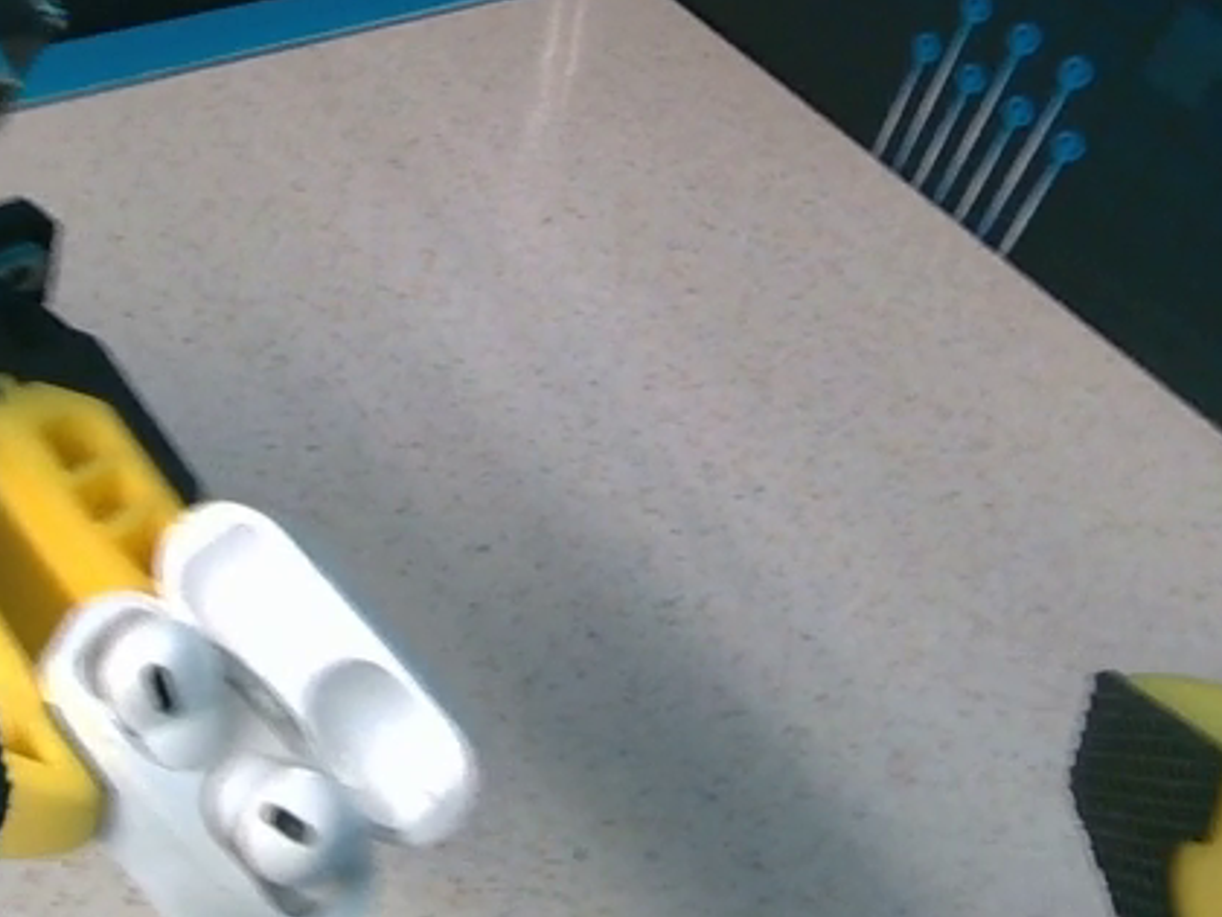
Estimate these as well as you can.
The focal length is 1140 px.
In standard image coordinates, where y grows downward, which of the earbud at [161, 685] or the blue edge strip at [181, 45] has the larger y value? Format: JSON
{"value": "the earbud"}
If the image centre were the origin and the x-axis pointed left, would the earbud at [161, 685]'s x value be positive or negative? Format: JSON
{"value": "positive"}
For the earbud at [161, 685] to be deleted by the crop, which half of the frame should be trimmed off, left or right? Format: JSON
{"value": "left"}
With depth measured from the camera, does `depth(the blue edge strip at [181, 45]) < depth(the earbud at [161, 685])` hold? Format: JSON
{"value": "no"}
